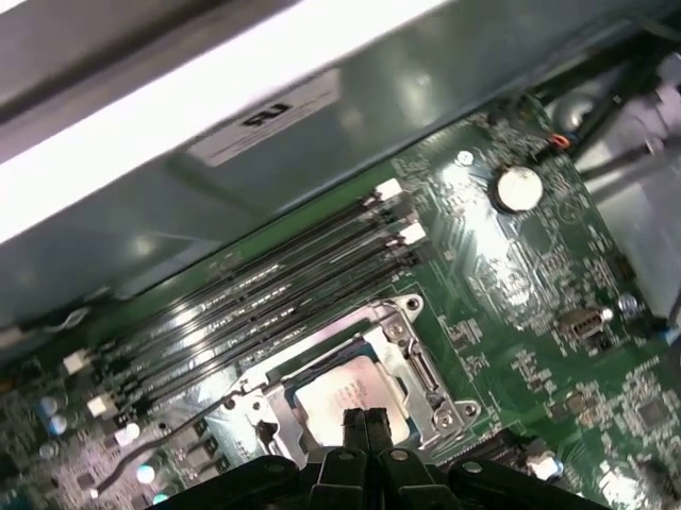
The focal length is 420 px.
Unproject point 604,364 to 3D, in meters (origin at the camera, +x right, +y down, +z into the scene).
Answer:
(0.125, 0.049, 0.196)

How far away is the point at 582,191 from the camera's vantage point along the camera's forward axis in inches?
7.68

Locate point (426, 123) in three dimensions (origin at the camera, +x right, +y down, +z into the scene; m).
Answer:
(0.036, -0.056, 0.172)

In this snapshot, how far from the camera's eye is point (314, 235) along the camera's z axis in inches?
7.47

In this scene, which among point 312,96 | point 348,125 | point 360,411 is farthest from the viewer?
point 360,411

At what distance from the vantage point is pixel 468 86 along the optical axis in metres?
0.15

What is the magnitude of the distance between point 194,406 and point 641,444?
0.21 metres

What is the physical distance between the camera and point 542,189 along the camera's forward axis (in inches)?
7.45

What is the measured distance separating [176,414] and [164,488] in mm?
32

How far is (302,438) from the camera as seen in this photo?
182 millimetres

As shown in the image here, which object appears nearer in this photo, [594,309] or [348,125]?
[348,125]

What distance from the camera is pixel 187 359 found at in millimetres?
191

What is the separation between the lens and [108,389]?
17.8cm

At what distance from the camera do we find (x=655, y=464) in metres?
0.20

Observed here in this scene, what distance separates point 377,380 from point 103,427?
117 millimetres

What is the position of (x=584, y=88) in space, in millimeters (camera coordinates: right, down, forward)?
(124, -87, 211)

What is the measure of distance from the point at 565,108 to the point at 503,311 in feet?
0.36

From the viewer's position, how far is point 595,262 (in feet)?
0.64

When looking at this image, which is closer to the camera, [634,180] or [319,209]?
[319,209]

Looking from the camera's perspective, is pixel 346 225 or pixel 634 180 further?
pixel 634 180

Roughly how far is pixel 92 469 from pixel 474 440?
6.98 inches

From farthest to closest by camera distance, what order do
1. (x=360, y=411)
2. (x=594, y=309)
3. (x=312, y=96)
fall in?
(x=594, y=309), (x=360, y=411), (x=312, y=96)

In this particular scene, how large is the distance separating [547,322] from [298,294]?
116mm
